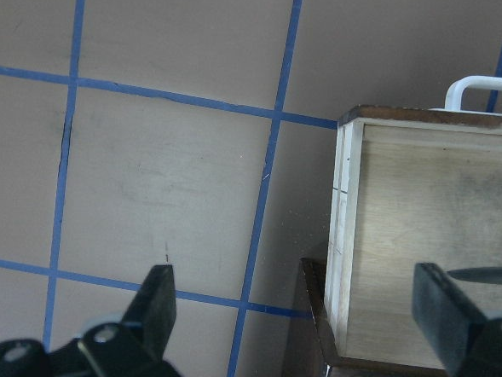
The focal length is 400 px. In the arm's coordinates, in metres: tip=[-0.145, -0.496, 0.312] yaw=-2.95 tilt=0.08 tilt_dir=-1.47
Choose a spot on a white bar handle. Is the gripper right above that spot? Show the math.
White bar handle: at (475, 82)
Going straight down, the gripper lands at: (279, 169)
Gap right in the image ≈ 0.178 m
Gap up in the image ≈ 0.090 m
Image right, in the arm's axes = (cos(yaw), sin(yaw)) = (cos(-2.95), sin(-2.95)) = (-0.982, -0.190)
Image up, in the arm's axes = (-sin(yaw), cos(yaw)) = (0.190, -0.982)
Move = gap right × image right + gap up × image up = 0.178 × (-0.982, -0.190) + 0.090 × (0.190, -0.982) = (-0.158, -0.122) m
New position = tip + move = (-0.145, -0.496) + (-0.158, -0.122) = (-0.303, -0.618) m
Length of the move = √((-0.158)² + (-0.122)²) = 0.200 m
Lined up (within 0.02 m)? 0.200 ≥ 0.02, so no
